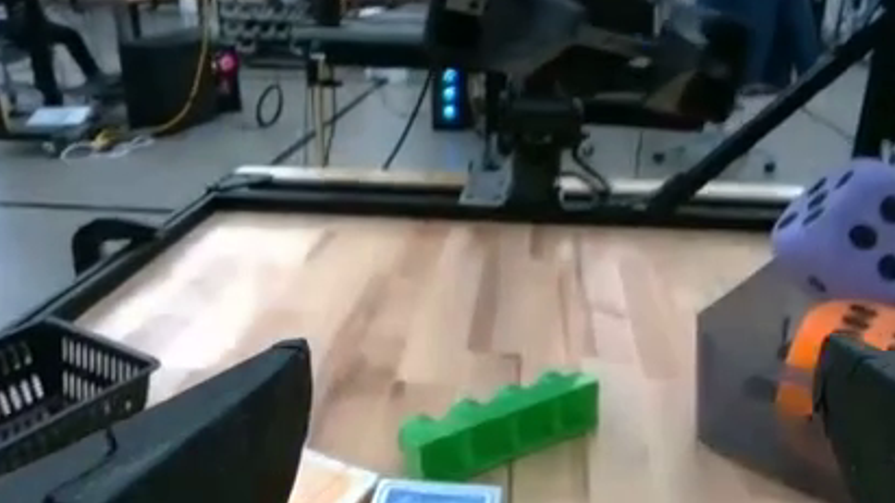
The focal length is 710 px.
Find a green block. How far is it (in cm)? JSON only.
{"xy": [545, 412], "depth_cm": 42.1}
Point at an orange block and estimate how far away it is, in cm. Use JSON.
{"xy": [887, 327], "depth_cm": 39.4}
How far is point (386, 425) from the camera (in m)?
0.45
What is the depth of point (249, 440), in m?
0.09
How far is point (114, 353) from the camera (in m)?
0.42
